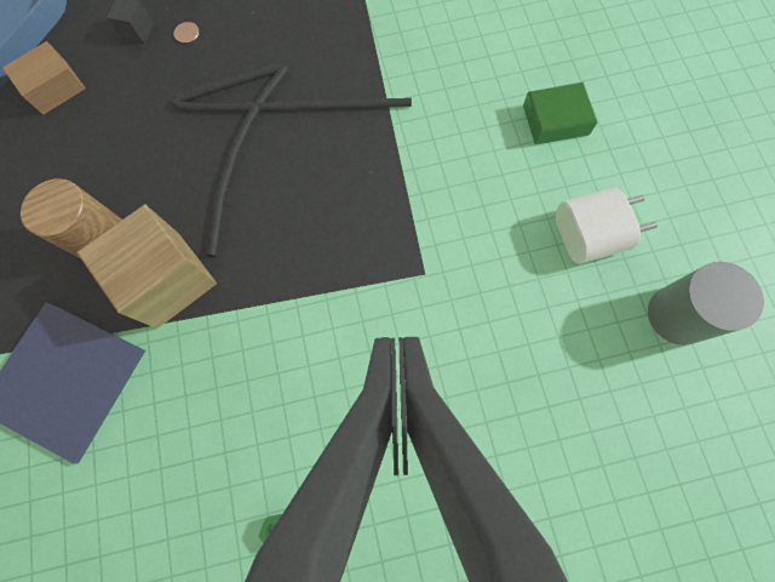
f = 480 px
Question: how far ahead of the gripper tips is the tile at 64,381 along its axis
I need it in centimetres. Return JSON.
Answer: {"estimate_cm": 13.3}

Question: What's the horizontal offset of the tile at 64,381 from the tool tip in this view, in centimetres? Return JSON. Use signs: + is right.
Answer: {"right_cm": -19.7}

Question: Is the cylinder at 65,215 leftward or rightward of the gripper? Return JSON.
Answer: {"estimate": "left"}

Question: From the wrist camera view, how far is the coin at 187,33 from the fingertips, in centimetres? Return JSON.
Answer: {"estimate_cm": 35.2}

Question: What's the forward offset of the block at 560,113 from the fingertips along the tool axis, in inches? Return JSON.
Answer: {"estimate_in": 9.0}

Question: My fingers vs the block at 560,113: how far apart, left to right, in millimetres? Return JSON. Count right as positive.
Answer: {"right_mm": 110}

